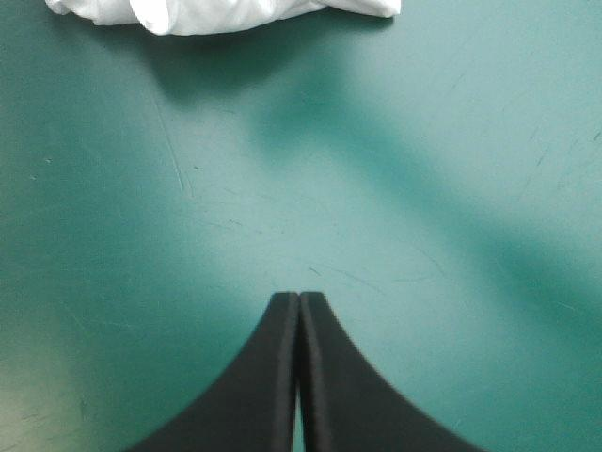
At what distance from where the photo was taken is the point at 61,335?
0.27 meters

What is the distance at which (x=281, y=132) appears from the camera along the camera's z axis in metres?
0.31

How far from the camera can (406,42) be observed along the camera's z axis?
1.121 ft

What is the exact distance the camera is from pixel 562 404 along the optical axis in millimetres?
297

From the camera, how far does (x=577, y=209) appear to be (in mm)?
328

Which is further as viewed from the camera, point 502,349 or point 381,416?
point 502,349

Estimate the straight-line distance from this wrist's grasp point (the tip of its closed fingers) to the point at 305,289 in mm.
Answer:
175

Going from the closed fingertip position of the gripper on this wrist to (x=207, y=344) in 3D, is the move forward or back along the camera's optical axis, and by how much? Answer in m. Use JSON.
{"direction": "forward", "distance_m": 0.159}

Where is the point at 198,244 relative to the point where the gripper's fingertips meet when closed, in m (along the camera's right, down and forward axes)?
(-0.064, -0.006, 0.171)

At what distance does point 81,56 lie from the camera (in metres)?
0.31

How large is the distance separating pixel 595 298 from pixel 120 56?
1.169 feet

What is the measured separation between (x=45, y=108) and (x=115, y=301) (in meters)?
0.13

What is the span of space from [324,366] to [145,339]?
0.22 meters

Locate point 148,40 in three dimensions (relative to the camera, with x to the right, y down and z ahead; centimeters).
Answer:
(-10.1, -11.0, 31.8)

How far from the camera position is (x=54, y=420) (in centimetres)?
26.1

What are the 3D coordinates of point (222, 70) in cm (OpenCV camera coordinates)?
(-5.1, -9.1, 31.9)

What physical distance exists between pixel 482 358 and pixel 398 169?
0.13m

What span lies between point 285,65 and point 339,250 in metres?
0.13

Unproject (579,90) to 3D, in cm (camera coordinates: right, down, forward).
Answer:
(21.0, -8.3, 35.0)

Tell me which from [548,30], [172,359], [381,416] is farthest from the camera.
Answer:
[548,30]

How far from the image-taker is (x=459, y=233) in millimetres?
314

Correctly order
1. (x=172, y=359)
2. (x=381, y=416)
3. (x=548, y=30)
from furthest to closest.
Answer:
(x=548, y=30), (x=172, y=359), (x=381, y=416)

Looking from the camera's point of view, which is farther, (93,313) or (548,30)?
(548,30)

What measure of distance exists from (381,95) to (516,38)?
0.388 ft

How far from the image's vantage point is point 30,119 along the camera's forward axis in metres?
0.30

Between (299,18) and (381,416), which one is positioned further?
(299,18)

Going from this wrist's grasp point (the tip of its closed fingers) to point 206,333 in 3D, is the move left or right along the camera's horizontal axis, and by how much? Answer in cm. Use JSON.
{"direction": "left", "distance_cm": 5.6}
